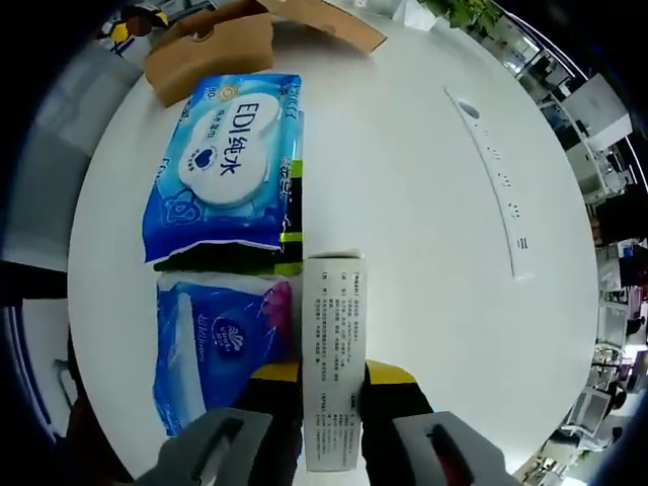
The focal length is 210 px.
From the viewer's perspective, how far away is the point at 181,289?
88mm

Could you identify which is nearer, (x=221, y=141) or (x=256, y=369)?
(x=256, y=369)

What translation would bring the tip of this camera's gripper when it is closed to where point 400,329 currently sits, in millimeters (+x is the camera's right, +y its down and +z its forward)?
(40, -3, 23)

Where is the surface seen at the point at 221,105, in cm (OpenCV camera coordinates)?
(-9.5, -13.2, 12.8)

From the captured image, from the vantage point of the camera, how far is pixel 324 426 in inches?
2.92

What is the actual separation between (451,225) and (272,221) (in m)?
0.152

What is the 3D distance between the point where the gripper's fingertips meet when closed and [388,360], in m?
0.042

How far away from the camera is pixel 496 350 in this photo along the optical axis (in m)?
0.160

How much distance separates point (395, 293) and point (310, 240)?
74 millimetres

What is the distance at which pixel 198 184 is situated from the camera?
116mm

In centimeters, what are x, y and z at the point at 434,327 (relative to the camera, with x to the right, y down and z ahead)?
(8.3, 5.4, 15.5)

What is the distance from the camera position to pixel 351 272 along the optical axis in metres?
0.085

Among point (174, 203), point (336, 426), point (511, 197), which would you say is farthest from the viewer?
point (511, 197)

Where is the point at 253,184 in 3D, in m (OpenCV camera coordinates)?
(-0.049, -0.047, 0.120)

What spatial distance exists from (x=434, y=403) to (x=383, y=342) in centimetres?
8.6

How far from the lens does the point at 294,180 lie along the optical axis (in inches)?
6.23

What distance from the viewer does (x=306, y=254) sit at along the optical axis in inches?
5.95

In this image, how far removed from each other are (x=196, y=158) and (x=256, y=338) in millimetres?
130

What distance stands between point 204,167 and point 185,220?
4.0cm

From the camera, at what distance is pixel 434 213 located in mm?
171

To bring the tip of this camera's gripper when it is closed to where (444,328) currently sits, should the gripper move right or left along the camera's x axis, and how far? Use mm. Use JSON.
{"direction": "right", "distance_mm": 83}

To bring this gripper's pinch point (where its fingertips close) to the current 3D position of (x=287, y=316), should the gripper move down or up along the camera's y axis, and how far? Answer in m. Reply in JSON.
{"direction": "up", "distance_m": 0.027}

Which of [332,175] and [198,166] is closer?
[198,166]

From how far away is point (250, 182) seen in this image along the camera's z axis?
0.395ft

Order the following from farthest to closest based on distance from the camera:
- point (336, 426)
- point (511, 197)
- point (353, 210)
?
point (511, 197) → point (353, 210) → point (336, 426)

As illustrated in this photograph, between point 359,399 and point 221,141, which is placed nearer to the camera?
point 359,399

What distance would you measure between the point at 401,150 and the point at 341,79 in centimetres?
12.6
